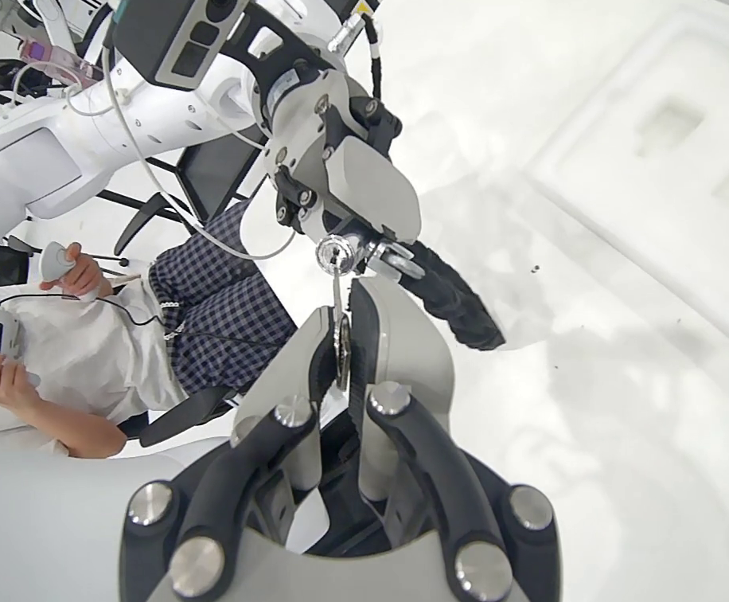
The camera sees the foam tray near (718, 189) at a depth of 309mm.
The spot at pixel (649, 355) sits 347mm from the camera.
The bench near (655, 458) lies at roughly 334mm from the camera.
